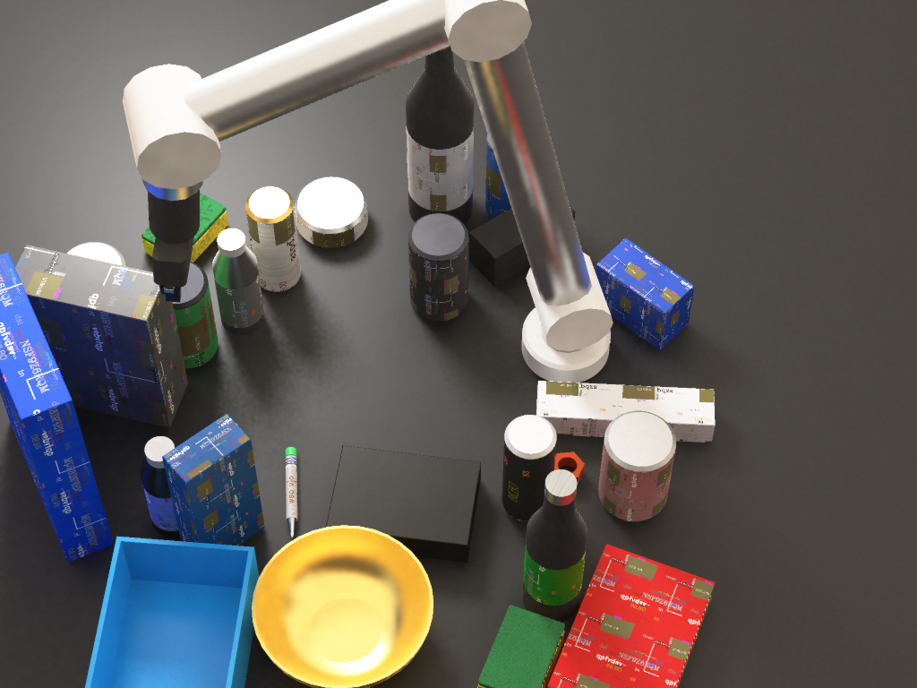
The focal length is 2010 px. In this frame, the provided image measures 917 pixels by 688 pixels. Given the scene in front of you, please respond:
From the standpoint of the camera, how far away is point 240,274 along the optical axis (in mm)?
2179

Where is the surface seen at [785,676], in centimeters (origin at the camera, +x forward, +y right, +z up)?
(202.7, 33.1, -33.6)

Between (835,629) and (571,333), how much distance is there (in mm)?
415

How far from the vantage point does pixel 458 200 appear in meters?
2.309

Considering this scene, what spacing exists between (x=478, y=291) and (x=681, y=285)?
0.238 meters

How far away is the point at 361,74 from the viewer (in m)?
1.756

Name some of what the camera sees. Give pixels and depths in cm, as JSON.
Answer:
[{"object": "bottle", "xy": [555, 551], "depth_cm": 194.2}]

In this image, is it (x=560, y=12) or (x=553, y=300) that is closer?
(x=553, y=300)

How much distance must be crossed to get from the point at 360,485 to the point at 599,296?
0.326m

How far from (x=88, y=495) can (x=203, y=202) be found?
0.452 meters

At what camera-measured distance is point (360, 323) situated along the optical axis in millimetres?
2275

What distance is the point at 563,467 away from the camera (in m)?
2.168

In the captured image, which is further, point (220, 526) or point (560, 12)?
point (560, 12)

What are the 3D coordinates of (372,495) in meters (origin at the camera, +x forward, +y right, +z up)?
(2.103, -0.091, -0.159)

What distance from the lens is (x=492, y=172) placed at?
7.498ft

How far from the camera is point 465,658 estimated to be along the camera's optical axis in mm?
2038

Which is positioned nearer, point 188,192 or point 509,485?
point 188,192

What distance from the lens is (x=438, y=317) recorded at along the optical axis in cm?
226.6
